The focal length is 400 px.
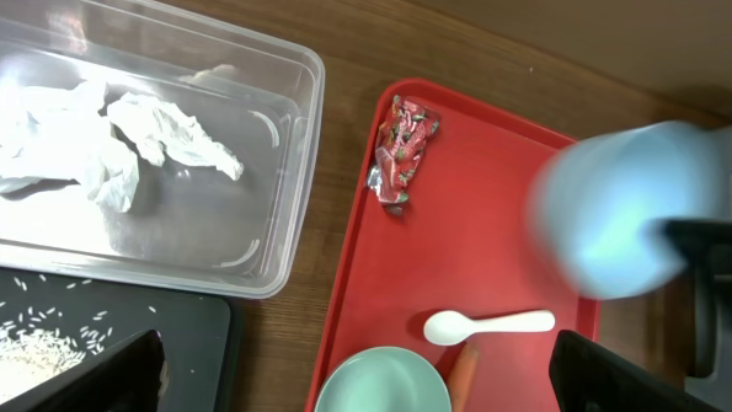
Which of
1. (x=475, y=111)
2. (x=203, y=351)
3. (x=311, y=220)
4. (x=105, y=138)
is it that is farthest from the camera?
(x=475, y=111)

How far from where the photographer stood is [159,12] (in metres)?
0.272

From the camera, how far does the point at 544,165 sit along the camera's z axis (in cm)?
47.1

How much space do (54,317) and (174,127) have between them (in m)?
0.175

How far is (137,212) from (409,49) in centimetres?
31.9

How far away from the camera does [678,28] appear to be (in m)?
0.437

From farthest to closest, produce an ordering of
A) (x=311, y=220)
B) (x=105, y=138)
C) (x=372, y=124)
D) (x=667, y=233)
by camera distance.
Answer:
(x=372, y=124), (x=311, y=220), (x=105, y=138), (x=667, y=233)

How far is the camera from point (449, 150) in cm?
43.5

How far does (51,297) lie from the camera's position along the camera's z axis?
0.998ft

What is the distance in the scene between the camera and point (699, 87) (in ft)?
1.737

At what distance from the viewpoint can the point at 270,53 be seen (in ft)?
0.975

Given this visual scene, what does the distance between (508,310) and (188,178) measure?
34.3cm

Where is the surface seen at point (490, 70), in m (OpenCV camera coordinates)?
(0.146, -0.159, 0.472)

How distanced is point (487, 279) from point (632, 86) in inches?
13.90

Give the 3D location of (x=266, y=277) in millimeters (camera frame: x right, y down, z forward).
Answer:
(-87, 63, 348)

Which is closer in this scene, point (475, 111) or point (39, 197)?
point (39, 197)

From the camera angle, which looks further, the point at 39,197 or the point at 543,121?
the point at 543,121

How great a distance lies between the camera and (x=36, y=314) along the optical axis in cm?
29.9

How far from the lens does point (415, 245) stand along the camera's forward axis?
40.4 cm

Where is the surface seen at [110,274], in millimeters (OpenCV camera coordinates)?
(-158, 43, 242)

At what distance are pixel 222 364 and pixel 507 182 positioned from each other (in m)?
0.344

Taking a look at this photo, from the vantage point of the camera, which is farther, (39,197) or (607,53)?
(607,53)

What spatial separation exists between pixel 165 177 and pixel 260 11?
19.2 cm
